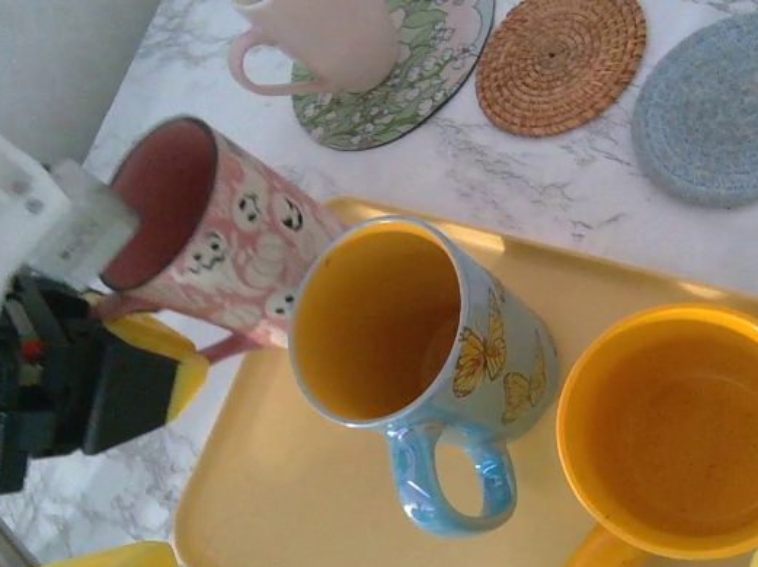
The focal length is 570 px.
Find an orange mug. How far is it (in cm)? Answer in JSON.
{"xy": [694, 422], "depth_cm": 26.1}
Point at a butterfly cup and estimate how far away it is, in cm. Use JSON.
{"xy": [416, 349], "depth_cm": 32.2}
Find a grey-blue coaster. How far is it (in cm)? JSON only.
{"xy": [745, 108], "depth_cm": 28.9}
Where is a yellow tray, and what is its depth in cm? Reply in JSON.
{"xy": [293, 524], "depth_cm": 35.7}
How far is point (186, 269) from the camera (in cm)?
24.5
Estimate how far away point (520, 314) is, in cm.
25.6
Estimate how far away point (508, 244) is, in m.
0.329
